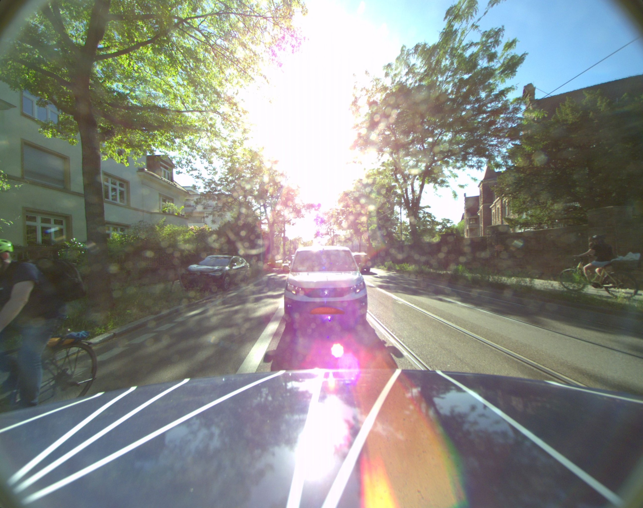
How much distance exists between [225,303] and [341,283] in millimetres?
5439

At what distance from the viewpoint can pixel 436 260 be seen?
1900 centimetres

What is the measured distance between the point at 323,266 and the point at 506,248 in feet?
36.8

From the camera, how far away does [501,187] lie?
51.2ft

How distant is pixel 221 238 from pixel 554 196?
29.4 metres

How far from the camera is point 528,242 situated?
35.6ft

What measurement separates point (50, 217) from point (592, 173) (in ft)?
88.9

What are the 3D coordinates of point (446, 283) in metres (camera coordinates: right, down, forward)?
(6.23, 1.35, 11.39)

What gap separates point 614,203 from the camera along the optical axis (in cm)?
1180

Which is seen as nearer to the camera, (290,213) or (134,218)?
(134,218)

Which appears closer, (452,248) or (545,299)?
(545,299)

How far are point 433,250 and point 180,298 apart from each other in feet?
61.3

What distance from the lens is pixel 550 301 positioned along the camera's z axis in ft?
22.3

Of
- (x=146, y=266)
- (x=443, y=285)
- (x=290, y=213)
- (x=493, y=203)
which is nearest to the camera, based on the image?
(x=443, y=285)

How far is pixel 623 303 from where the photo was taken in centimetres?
553

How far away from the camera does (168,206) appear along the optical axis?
19.3 meters

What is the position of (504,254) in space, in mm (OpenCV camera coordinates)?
(9836, -87, 12247)

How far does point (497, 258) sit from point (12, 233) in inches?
932

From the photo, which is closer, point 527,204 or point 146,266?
point 146,266

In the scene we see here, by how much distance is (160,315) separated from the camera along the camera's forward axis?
20.5ft

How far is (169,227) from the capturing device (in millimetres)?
17581

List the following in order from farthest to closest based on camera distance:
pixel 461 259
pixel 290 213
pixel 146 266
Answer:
pixel 290 213 → pixel 461 259 → pixel 146 266

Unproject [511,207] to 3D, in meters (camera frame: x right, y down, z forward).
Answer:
(14.93, -3.85, 17.86)
